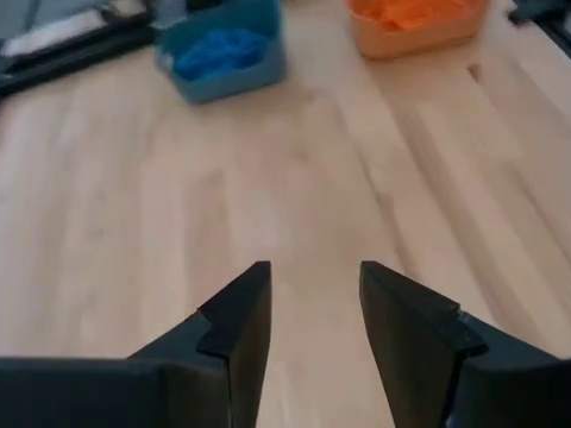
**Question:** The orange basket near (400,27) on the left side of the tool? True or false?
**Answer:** False.

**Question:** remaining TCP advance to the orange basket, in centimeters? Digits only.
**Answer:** 36.2

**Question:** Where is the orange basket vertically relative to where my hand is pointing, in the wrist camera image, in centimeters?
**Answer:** 10.7 up

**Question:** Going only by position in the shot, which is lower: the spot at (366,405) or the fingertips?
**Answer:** The spot at (366,405).

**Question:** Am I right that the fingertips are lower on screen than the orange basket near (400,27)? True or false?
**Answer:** True.

